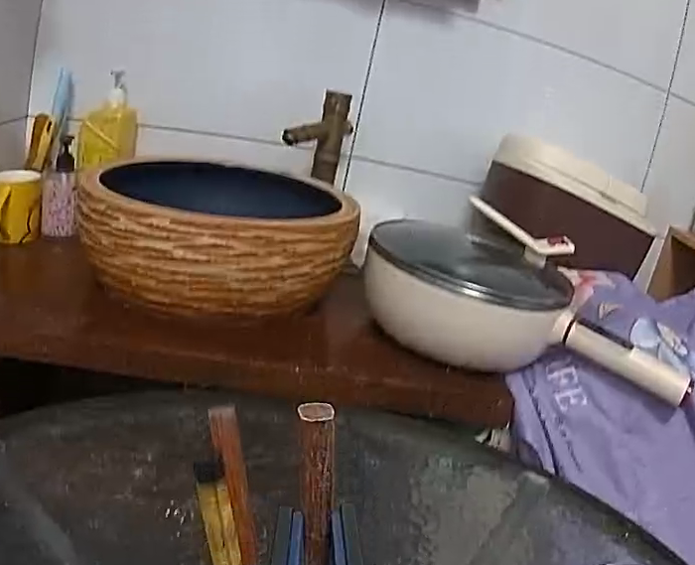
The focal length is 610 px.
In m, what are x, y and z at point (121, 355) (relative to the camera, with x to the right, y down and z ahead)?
(-0.251, 0.078, 0.643)

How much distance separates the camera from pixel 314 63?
1006 mm

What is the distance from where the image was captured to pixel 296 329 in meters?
0.771

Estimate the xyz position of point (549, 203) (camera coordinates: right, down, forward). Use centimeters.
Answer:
(30.4, -12.5, 88.3)

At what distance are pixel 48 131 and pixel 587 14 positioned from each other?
3.223 ft

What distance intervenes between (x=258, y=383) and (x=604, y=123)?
2.785 feet

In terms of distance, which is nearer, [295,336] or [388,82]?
[295,336]

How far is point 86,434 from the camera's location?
48.5 centimetres

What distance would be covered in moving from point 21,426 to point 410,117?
2.693 ft

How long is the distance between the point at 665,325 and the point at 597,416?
17.8 cm

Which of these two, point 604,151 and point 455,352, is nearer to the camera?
point 455,352

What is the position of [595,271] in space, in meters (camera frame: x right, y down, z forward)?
(0.389, -0.025, 0.906)

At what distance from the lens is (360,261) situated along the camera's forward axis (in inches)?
40.46

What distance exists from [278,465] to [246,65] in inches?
28.80

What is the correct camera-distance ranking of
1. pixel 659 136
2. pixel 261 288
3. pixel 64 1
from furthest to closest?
pixel 659 136, pixel 64 1, pixel 261 288

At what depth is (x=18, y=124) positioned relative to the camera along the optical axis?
3.059 ft

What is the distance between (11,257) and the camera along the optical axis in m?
0.812

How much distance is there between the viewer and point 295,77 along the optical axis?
101.1 cm

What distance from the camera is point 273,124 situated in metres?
1.035

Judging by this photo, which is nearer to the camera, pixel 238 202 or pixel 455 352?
pixel 455 352

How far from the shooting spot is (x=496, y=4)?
0.995m

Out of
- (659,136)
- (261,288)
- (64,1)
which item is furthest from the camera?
(659,136)

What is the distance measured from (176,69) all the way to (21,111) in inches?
11.12
